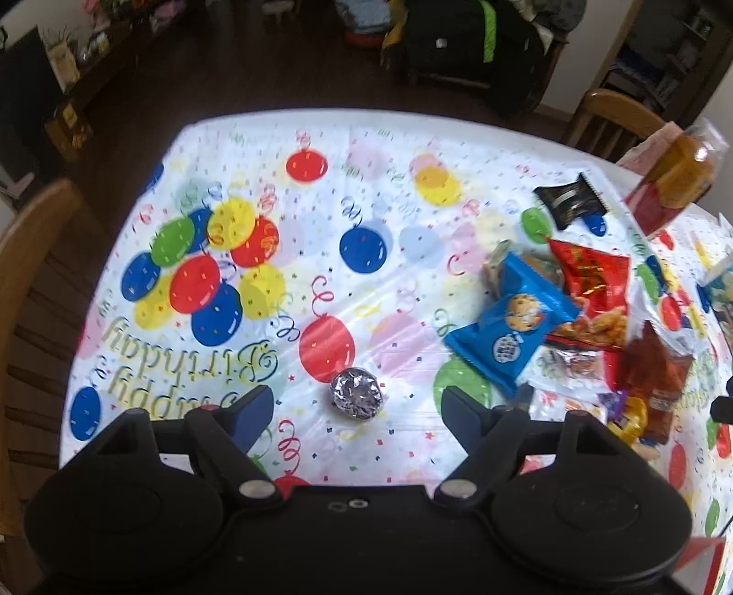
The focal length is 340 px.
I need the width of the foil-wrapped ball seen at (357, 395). Best guess: 3.6 centimetres.
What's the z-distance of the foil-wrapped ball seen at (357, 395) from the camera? The camera is 21.3 centimetres from the foil-wrapped ball seen at (357, 395).
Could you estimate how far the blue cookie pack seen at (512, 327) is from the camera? Roughly 21.5 centimetres from the viewpoint.
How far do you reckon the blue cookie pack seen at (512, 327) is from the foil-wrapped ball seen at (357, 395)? 11.3 centimetres
